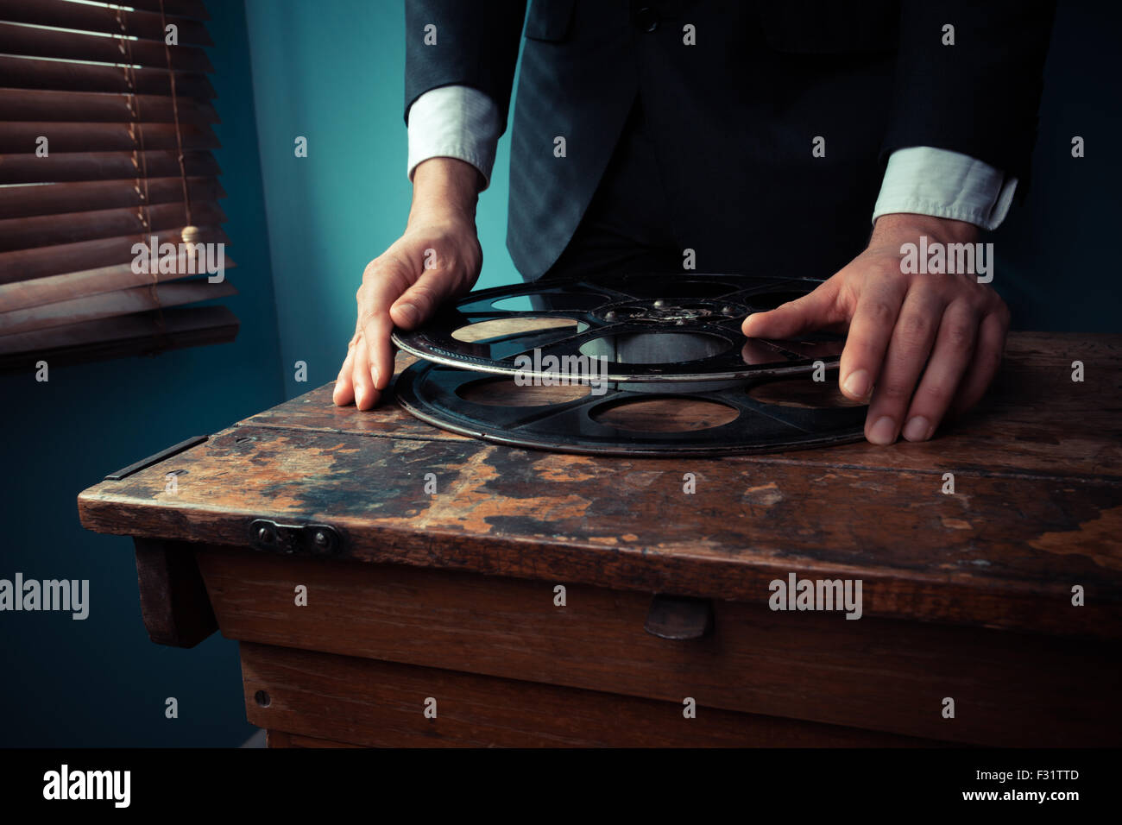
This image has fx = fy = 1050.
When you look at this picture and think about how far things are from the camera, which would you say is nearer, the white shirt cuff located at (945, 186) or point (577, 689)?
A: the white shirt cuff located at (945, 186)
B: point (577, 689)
B
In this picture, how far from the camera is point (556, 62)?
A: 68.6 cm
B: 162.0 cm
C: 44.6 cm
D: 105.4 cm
D
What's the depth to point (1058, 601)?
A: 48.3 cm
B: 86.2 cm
A
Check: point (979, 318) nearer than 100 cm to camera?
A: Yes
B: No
A
